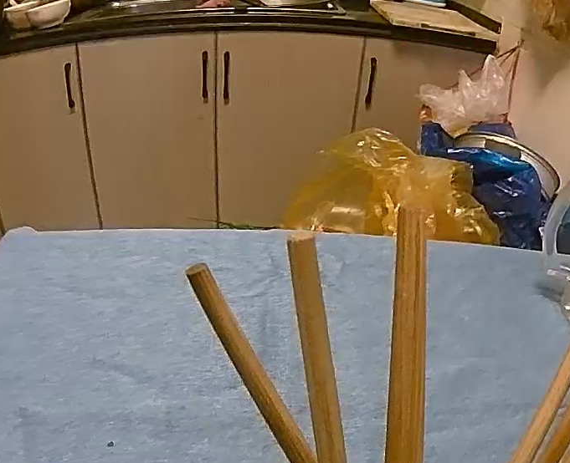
Depth to point 235,2, please. [metres]
1.36 m.
Distance from camera to point 474,29: does it exceed 2 m? Answer yes or no.
No.
What's the camera's distance to point 343,371, in metres?
0.35 m.
Could you estimate how far point 462,238 is from the camera, in metres?
0.78 m.
does point 19,1 exceed 0.9 m in distance from the camera
Answer yes or no.
Yes.
What's the camera depth reading for point 135,58, in metres?
1.26 m.
What is the distance between the camera and point 180,108, in metres?
1.34 m.
